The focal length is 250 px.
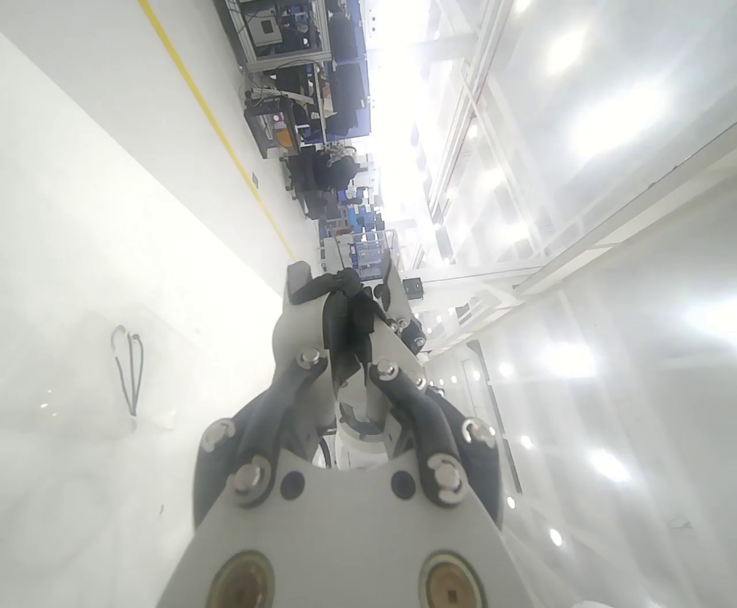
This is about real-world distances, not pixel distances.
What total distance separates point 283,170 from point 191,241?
11.581 ft

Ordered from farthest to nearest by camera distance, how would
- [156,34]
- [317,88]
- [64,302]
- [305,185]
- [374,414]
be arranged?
[305,185] > [317,88] > [156,34] > [64,302] > [374,414]

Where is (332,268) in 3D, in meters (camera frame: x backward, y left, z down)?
(-5.191, 0.445, -0.679)

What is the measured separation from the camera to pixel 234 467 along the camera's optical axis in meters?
0.061

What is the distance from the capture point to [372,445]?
0.227 metres

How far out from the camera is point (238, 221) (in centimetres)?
205.5

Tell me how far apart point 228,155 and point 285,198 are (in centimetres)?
141.8

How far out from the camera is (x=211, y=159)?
1.753m

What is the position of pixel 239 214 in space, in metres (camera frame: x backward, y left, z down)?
(-2.084, 0.930, -0.710)

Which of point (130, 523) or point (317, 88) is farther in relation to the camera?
point (317, 88)

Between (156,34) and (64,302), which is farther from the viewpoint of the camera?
(156,34)

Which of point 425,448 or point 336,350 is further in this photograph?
point 336,350

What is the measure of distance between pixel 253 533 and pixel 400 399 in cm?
4.8

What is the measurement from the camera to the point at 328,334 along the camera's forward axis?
0.110m

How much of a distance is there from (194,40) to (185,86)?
45.3 cm

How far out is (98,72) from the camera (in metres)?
1.012

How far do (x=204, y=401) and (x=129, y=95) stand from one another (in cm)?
152.9

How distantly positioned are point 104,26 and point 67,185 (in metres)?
1.531

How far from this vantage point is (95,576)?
0.675ft

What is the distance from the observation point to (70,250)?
22.7cm

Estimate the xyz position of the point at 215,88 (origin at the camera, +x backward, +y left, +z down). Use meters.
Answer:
(-1.902, 1.031, -1.580)

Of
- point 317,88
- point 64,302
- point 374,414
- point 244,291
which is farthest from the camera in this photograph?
point 317,88

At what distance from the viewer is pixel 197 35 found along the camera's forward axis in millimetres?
1752
